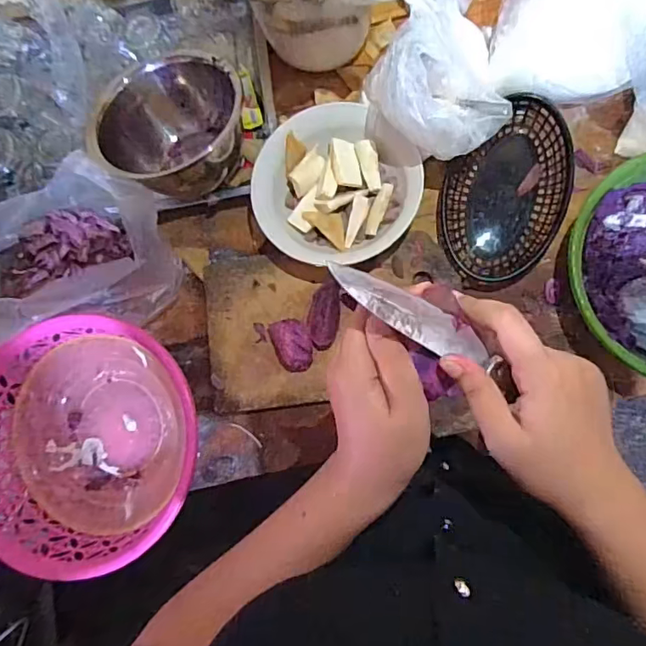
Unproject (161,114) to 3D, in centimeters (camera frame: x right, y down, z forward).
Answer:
(-18.3, -24.2, 60.4)

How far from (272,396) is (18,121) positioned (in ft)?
1.456

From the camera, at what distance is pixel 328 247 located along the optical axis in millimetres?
592

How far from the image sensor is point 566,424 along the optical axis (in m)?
0.279

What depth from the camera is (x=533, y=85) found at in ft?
1.780

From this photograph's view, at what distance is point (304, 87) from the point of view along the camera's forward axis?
0.639 metres

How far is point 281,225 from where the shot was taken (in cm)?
58.4

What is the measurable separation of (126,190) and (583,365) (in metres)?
0.441

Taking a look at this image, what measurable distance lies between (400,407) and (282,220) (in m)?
0.351

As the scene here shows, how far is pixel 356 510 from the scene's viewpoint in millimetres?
332

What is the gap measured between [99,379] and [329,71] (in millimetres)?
465

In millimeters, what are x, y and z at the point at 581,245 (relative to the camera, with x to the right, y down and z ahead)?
(264, -79, 499)

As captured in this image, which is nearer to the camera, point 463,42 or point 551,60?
point 551,60

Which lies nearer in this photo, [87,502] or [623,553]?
[623,553]

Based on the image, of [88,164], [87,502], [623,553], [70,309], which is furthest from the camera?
[87,502]

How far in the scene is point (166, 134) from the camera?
2.037 feet

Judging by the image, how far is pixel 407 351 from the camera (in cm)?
29.9

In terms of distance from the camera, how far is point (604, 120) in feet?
1.870

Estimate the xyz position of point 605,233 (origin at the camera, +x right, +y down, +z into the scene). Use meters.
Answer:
(0.298, -0.095, 0.515)

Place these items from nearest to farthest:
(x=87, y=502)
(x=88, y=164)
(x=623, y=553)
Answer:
(x=623, y=553) → (x=88, y=164) → (x=87, y=502)

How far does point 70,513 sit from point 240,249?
1.172 feet

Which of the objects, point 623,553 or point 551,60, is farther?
point 551,60

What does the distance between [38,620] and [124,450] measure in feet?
2.638
